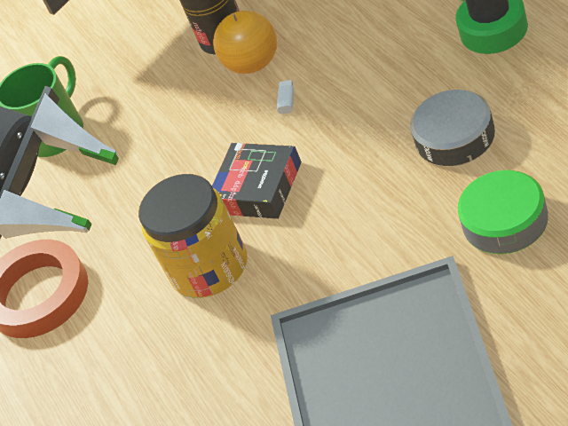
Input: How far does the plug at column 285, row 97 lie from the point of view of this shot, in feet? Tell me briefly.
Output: Its depth is about 5.2 feet.
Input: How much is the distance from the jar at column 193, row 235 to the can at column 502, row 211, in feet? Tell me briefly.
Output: Just about 1.0 feet.
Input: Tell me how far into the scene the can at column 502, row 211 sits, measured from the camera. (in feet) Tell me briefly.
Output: The can at column 502, row 211 sits about 4.5 feet away.
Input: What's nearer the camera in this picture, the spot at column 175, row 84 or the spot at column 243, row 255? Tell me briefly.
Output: The spot at column 243, row 255 is closer to the camera.
